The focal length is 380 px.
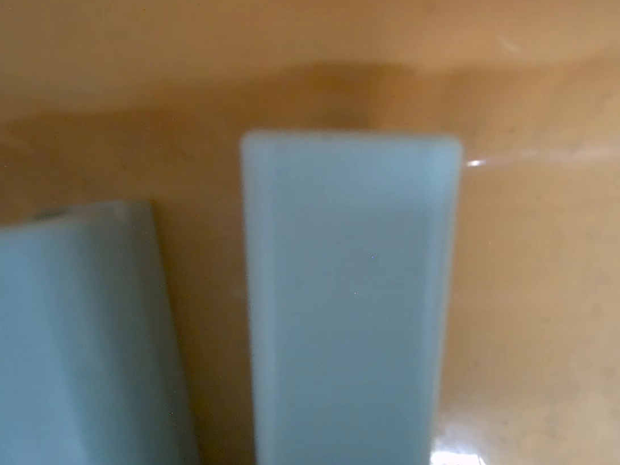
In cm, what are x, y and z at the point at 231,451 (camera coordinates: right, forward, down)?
(-1.9, 9.6, 5.1)

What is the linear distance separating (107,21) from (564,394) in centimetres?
12.6

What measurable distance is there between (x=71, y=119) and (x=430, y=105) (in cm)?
7.1

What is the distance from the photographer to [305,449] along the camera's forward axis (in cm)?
6.1

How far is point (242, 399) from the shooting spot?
9.3 centimetres

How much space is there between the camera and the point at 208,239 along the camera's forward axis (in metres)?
0.09

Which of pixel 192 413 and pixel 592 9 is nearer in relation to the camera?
pixel 592 9

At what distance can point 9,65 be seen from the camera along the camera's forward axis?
79mm

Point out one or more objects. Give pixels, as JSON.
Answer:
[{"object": "slim mint green plastic bar", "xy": [346, 308]}]

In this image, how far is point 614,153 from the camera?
76 millimetres

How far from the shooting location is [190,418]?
94mm

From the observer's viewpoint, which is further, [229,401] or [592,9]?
[229,401]

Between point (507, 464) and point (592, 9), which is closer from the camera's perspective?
point (592, 9)

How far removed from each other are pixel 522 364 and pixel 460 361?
15 millimetres

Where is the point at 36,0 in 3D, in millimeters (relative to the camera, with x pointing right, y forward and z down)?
(-51, 77, -41)

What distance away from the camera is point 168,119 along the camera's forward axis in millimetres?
80

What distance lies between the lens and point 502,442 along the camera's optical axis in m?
0.09
